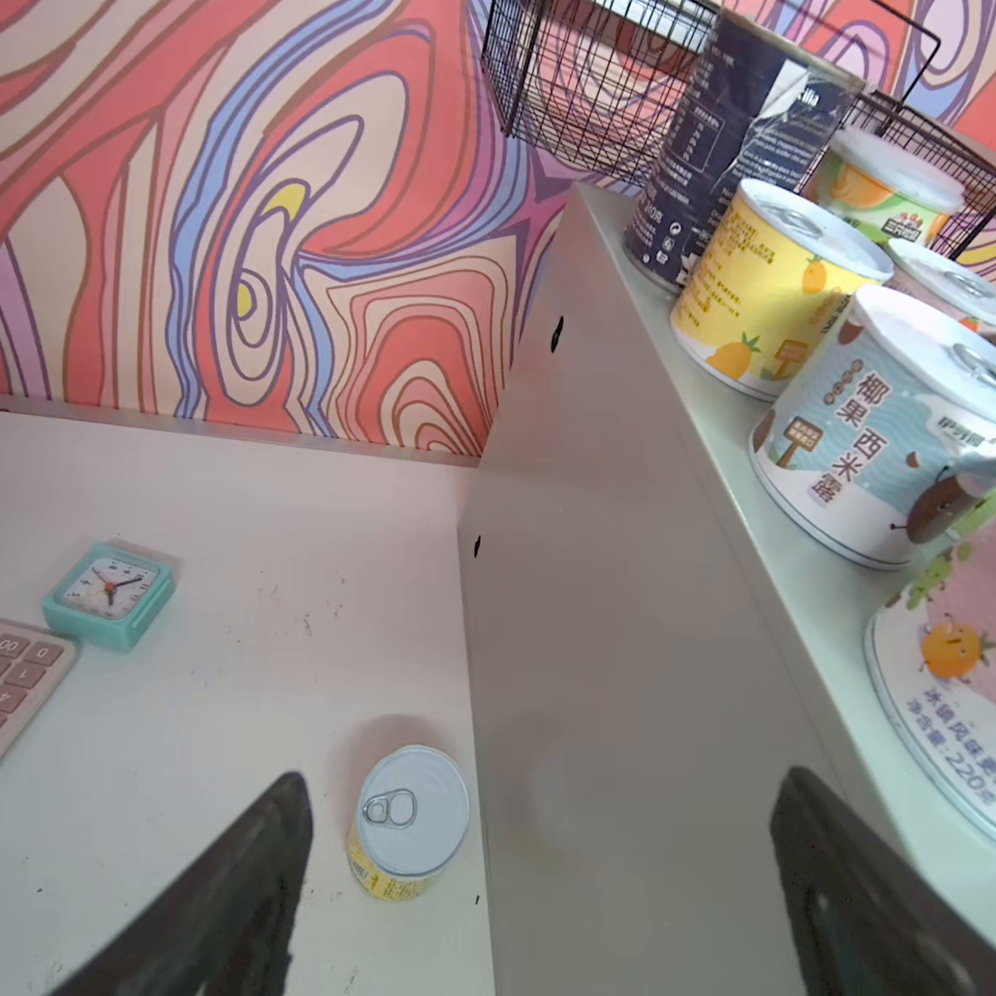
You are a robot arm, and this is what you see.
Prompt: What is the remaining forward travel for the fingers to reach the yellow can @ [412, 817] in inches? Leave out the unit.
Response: 6.8

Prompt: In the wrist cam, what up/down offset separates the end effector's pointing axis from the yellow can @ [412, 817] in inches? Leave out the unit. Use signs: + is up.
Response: -9.9

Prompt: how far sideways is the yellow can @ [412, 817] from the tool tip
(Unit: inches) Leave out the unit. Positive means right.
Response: -3.2

